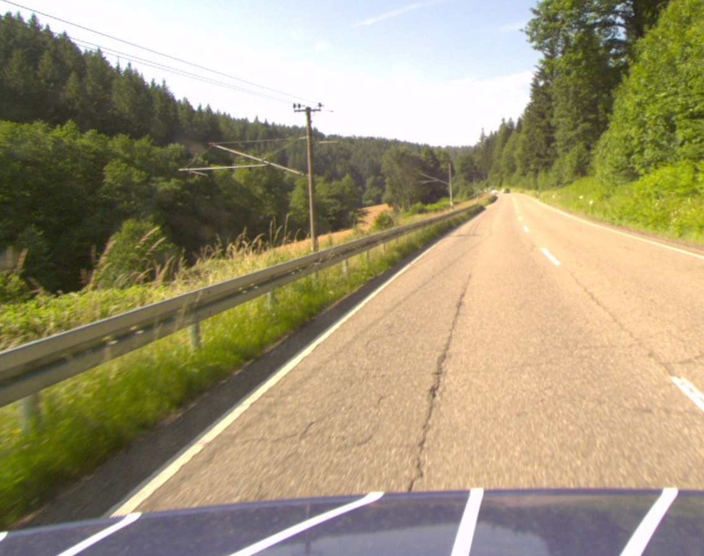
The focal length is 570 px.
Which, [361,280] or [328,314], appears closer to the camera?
[328,314]

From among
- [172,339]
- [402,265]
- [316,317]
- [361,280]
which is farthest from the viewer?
[402,265]

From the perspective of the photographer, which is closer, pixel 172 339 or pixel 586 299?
pixel 172 339

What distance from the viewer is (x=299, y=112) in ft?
75.2

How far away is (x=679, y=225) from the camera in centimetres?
1604

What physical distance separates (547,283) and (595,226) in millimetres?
18485

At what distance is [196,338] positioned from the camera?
6.01 meters

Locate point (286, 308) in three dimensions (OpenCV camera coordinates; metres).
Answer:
(-0.78, 0.38, 8.34)

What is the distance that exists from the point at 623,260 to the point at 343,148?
12.6m

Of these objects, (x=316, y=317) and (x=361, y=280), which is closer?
(x=316, y=317)

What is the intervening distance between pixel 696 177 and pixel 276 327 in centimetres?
1854

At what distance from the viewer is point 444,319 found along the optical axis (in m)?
8.02

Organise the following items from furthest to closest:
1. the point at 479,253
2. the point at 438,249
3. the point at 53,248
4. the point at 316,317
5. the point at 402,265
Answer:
the point at 53,248, the point at 438,249, the point at 479,253, the point at 402,265, the point at 316,317

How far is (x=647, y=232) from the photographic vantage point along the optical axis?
1877 centimetres

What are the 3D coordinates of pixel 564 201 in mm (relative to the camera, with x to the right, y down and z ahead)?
(20331, -7073, 50685)

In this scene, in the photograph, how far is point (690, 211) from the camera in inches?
677

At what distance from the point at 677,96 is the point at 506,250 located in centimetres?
1162

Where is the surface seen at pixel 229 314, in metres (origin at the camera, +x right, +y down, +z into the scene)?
(-1.21, 0.36, 6.75)

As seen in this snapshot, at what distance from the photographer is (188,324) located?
6.00 m

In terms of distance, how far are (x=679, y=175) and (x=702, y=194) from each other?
1089 millimetres

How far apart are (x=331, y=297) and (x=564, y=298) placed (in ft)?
12.6

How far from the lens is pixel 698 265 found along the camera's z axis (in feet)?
39.2

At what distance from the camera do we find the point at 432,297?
32.1 feet
